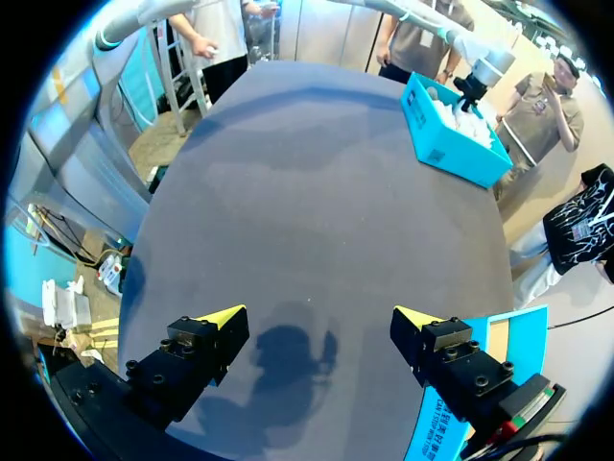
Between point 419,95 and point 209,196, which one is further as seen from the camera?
point 419,95

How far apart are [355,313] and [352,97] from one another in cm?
65.9

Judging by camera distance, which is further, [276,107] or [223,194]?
[276,107]

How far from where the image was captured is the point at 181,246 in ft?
1.058

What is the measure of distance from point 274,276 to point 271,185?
7.19 inches

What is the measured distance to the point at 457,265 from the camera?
375 mm

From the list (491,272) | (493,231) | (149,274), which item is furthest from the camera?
(493,231)

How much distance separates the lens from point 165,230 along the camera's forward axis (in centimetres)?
32.9

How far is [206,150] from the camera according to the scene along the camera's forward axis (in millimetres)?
415

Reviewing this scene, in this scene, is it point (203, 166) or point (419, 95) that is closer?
point (203, 166)

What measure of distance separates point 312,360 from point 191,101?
2.366m

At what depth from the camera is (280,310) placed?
30.7 centimetres

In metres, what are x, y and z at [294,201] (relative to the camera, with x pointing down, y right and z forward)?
(-0.068, -0.051, 0.385)

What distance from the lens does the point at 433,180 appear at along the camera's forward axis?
461 millimetres

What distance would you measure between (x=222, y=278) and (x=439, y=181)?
55.8 centimetres

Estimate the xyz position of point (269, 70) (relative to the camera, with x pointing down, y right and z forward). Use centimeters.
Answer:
(-69.9, -21.7, 62.0)

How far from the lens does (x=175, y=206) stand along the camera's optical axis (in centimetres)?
35.1

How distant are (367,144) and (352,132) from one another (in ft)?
0.188

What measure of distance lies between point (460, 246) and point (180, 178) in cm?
68.0

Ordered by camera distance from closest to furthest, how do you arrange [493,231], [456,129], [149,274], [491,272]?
[149,274] < [491,272] < [493,231] < [456,129]

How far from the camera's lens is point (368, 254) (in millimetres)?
361

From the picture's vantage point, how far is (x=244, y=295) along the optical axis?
30.9 centimetres

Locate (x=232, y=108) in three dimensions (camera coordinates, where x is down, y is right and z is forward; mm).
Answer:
(-396, -272, 490)
